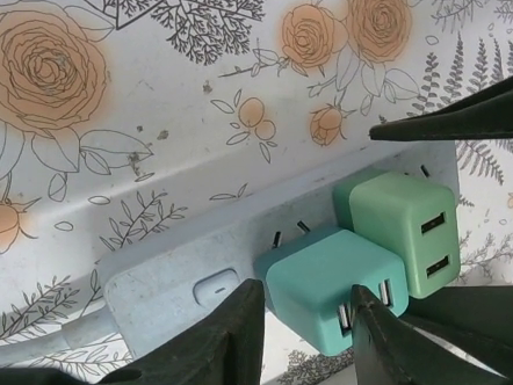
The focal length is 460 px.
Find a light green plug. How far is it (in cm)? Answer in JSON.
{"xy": [399, 229], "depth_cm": 16.0}
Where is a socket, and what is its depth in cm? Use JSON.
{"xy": [179, 285], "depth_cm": 16.8}
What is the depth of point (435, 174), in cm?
22.3
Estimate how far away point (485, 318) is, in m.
0.174
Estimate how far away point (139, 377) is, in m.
0.072
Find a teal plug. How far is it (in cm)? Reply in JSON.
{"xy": [312, 274], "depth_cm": 16.0}
